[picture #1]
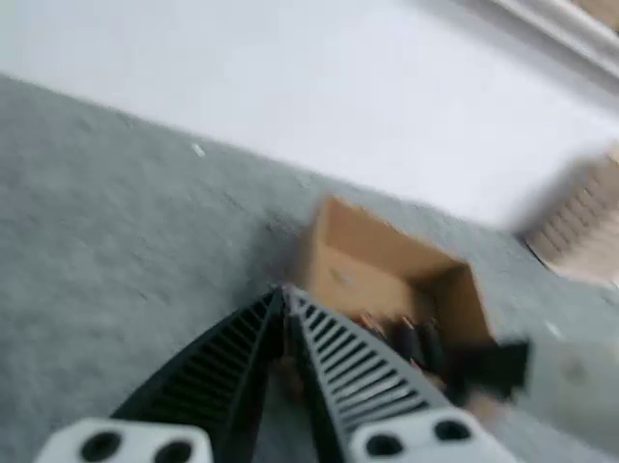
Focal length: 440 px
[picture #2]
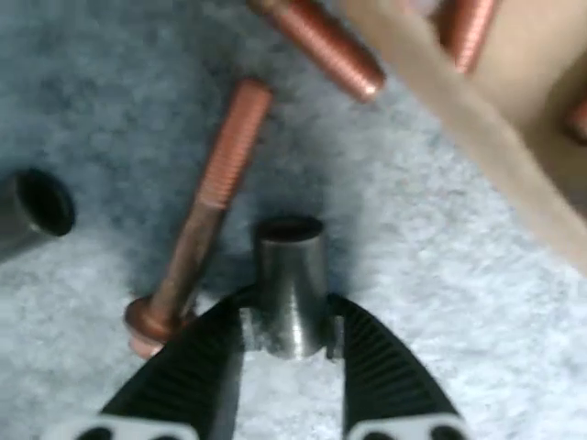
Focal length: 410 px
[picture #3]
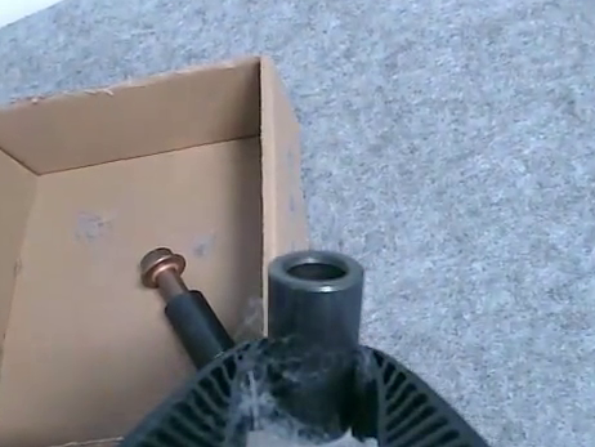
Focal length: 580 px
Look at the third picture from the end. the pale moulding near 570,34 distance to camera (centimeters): 45.2
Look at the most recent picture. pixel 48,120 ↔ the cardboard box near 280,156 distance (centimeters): 12.0
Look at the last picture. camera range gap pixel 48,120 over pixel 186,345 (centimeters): 3.8
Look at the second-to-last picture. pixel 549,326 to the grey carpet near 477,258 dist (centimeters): 3.4
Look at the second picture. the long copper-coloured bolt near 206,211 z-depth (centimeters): 10.2
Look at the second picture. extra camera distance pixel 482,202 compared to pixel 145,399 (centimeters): 2.9
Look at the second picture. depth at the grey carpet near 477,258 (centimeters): 11.5
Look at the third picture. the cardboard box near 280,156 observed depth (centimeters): 24.0
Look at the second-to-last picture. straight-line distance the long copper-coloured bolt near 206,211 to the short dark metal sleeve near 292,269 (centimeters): 2.6
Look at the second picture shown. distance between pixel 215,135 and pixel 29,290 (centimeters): 7.1
